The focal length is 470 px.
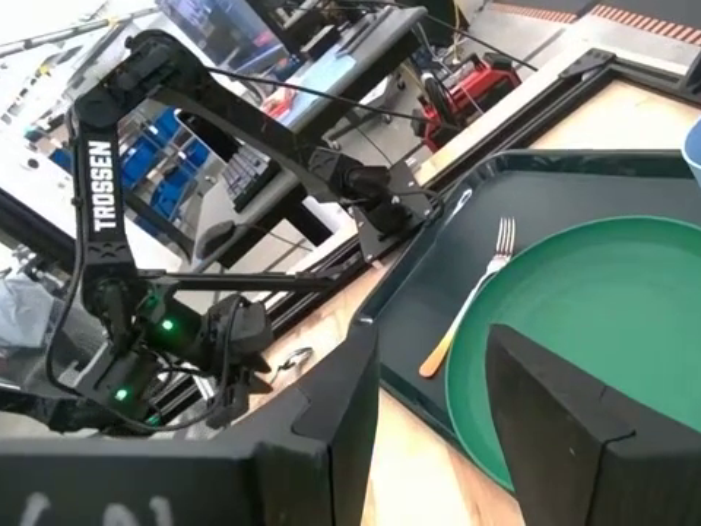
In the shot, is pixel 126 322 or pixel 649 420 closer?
pixel 649 420

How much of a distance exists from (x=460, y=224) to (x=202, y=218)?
87.8cm

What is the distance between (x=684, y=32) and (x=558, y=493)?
267.7 cm

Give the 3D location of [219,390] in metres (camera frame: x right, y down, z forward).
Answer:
(-0.156, 0.154, 0.579)

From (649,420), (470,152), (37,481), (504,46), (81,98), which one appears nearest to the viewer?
(37,481)

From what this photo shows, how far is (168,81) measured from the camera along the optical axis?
0.51m

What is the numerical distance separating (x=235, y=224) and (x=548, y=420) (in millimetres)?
1083

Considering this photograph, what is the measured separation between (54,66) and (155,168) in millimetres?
1087

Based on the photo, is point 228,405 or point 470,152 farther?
point 470,152

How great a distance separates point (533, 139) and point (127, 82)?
1.648 ft

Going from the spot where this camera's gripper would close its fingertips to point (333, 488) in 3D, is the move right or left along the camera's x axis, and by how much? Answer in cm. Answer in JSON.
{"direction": "left", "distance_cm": 2.1}

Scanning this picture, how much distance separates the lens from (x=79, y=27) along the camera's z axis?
4.17 metres

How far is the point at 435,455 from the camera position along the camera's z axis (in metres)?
0.43

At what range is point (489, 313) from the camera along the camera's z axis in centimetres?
45.7

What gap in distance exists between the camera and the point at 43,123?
4.00 meters

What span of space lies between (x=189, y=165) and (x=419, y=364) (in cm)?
437.7

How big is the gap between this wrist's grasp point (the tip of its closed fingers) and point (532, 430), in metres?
0.04

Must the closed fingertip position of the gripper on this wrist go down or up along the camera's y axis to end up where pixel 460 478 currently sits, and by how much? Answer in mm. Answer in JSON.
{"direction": "down", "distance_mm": 166}

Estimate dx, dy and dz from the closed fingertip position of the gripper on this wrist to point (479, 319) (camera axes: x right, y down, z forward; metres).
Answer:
(0.109, 0.036, 0.348)

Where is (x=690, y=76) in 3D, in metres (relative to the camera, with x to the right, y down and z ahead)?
(0.362, -0.199, 0.472)

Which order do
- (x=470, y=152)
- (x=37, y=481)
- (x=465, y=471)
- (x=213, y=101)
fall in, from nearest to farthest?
(x=37, y=481) < (x=465, y=471) < (x=213, y=101) < (x=470, y=152)

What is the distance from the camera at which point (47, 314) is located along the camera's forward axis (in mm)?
1711

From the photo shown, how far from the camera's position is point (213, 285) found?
0.71 metres

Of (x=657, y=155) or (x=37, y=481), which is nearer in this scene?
(x=37, y=481)

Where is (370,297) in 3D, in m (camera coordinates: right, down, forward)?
(0.028, 0.046, 0.631)

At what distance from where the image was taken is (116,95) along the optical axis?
491mm

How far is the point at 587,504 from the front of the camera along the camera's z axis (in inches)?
2.29
